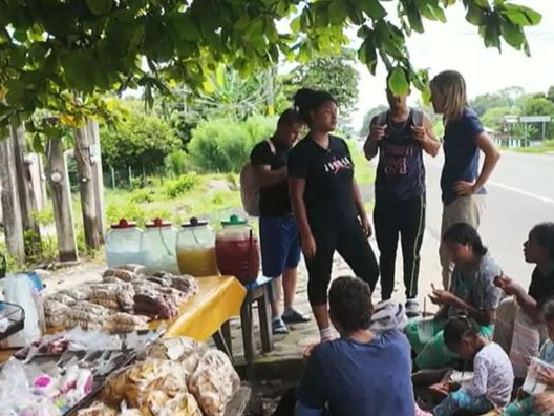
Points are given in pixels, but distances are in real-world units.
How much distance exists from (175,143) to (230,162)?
234 centimetres

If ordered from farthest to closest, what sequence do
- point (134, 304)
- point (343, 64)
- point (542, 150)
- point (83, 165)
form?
1. point (542, 150)
2. point (343, 64)
3. point (83, 165)
4. point (134, 304)

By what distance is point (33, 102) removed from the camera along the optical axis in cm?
382

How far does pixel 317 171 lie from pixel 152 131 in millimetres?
19140

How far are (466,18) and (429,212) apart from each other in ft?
35.7

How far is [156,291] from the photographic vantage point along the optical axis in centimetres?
354

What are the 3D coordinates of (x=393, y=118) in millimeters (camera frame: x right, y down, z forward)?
(871, -665, 4816)

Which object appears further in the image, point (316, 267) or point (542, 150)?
point (542, 150)

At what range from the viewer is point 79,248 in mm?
10397

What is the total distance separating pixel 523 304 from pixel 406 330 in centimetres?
101

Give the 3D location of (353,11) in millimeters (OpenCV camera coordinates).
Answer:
(292, -739, 2491)

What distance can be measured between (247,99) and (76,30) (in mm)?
23889

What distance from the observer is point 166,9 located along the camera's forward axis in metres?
3.13

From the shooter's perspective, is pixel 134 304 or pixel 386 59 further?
pixel 134 304

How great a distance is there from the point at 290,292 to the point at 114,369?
3.03 metres

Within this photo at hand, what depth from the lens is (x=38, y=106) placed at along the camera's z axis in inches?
168

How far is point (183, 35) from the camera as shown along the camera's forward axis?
2906mm

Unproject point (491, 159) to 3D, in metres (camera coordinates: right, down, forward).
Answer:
(1.54, -0.36, 4.56)

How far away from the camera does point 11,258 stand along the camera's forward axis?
9586mm

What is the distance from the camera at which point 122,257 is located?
4534mm

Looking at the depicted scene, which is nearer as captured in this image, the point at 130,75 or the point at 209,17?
the point at 209,17

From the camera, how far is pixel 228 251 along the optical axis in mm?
4452

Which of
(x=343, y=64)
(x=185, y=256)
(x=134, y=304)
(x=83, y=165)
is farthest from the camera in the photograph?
(x=343, y=64)
